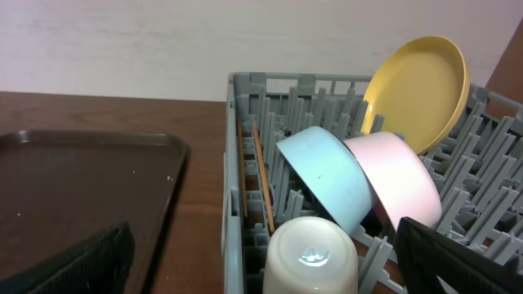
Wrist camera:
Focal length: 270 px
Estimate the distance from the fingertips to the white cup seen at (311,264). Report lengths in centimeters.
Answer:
About 8.0 cm.
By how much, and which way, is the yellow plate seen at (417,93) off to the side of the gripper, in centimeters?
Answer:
Right by 22.5 cm.
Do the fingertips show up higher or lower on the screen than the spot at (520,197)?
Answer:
Lower.
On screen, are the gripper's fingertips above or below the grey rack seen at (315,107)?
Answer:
Below.
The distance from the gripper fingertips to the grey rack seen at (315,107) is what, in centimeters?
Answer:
About 43.6 cm.
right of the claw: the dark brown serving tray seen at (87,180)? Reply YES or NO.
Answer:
NO.
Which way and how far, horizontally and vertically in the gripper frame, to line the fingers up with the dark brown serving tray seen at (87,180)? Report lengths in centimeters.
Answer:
Left by 23.0 cm / down by 11.6 cm.
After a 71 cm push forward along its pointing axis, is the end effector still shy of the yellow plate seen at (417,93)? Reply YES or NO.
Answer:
NO.
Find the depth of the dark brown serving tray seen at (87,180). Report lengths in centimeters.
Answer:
About 35.2 cm.
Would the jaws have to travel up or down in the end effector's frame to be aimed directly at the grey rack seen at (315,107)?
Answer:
Down.
